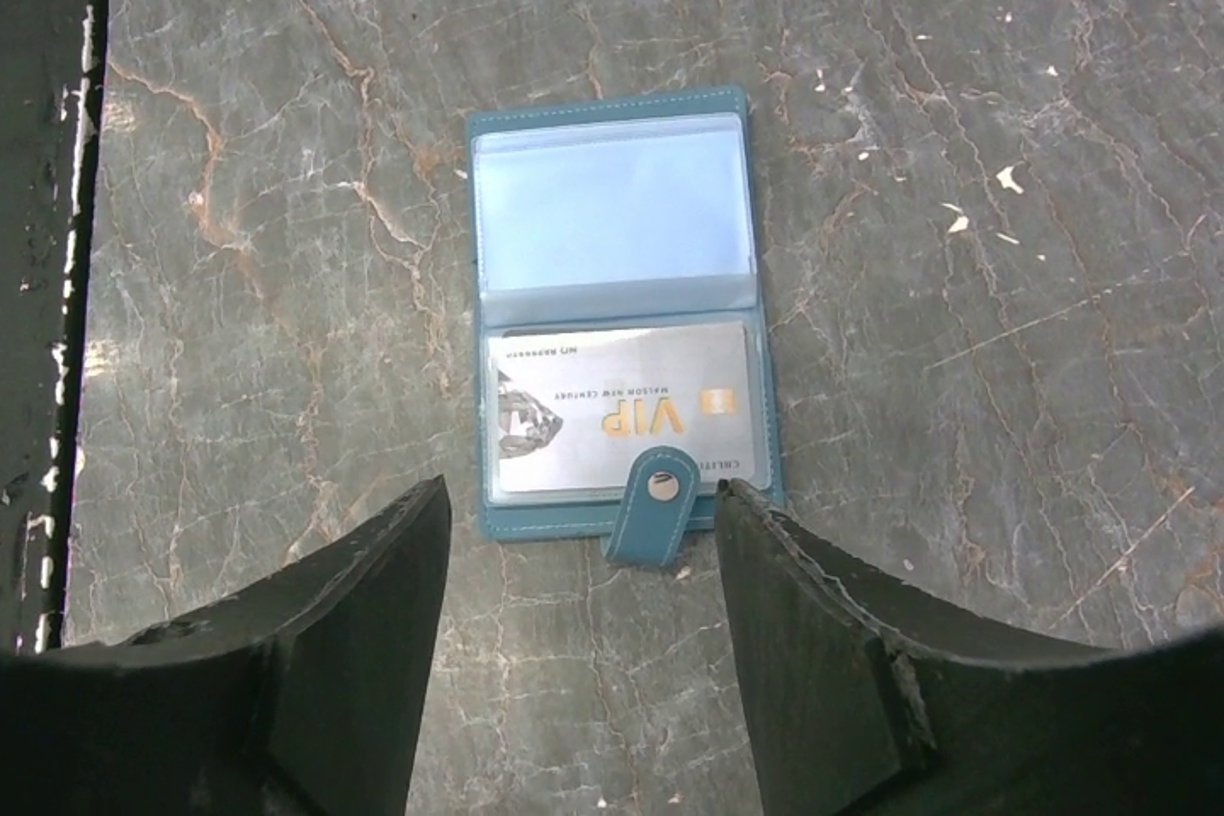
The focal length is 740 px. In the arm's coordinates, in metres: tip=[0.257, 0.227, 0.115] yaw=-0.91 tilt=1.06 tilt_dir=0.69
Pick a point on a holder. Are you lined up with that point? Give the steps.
Holder: pixel (621, 306)
Spot straight below the gripper: (597, 511)
Offset right in the image ≈ 0.008 m
Offset up in the image ≈ 0.069 m
Image right, in the arm's axes = (cos(yaw), sin(yaw)) = (cos(-0.91), sin(-0.91)) = (0.614, -0.790)
Image up, in the arm's axes = (-sin(yaw), cos(yaw)) = (0.790, 0.614)
Move = offset right × image right + offset up × image up = 0.008 × (0.614, -0.790) + 0.069 × (0.790, 0.614) = (0.059, 0.036) m
New position = tip + move = (0.257, 0.227) + (0.059, 0.036) = (0.316, 0.263) m
Length of the move = √(0.059² + 0.036²) = 0.069 m
Lined up (within 0.02 m)? 0.069 ≥ 0.02, so no
